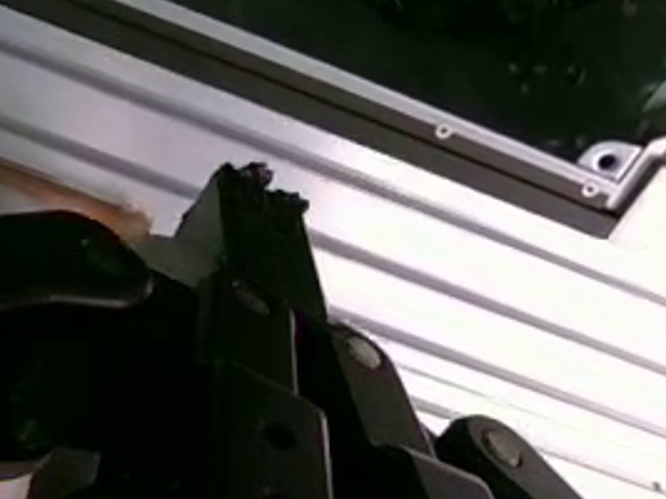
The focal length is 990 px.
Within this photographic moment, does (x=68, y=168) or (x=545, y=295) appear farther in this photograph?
(x=545, y=295)

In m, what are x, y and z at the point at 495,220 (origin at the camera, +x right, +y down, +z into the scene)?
(0.081, -0.014, 0.528)

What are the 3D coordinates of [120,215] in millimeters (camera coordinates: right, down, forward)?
(-109, -17, 501)

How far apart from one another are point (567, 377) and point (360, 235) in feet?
0.524

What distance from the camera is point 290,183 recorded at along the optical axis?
50.5 cm

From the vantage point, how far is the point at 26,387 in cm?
10.6

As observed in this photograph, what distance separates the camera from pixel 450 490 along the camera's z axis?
10.1 centimetres

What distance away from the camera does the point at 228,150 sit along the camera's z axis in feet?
1.612

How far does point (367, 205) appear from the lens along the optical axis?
20.33 inches

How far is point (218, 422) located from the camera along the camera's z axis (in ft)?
0.297

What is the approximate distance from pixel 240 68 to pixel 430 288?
0.286 meters

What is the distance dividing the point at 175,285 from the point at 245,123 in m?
0.369

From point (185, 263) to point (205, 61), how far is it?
15.3 centimetres

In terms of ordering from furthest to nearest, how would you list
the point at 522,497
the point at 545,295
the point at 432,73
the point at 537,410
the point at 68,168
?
the point at 537,410
the point at 545,295
the point at 68,168
the point at 432,73
the point at 522,497

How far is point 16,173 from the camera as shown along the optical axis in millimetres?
484

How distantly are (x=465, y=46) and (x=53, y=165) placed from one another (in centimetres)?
21.1

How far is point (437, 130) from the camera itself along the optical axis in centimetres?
29.9

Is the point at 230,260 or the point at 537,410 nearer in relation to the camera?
the point at 230,260

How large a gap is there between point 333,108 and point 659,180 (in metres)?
0.101

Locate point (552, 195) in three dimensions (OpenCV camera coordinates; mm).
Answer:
(65, -16, 314)

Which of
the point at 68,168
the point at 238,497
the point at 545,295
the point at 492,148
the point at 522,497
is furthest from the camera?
the point at 545,295

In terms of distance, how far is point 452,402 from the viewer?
59.8cm

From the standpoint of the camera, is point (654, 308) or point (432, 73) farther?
point (654, 308)
